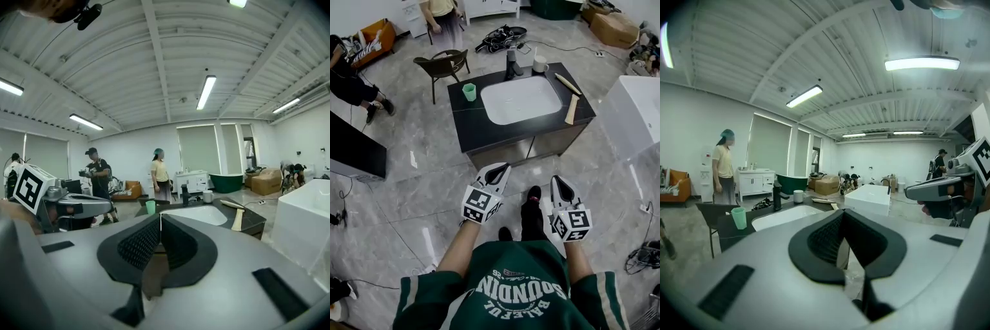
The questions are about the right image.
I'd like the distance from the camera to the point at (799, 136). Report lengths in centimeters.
around 416.4cm
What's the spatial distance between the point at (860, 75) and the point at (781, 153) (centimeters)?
around 345.0cm
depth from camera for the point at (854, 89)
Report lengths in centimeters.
around 190.1cm
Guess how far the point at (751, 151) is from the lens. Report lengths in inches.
around 109.3in
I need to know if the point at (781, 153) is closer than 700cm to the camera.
yes
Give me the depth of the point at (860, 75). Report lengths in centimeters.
around 142.5cm
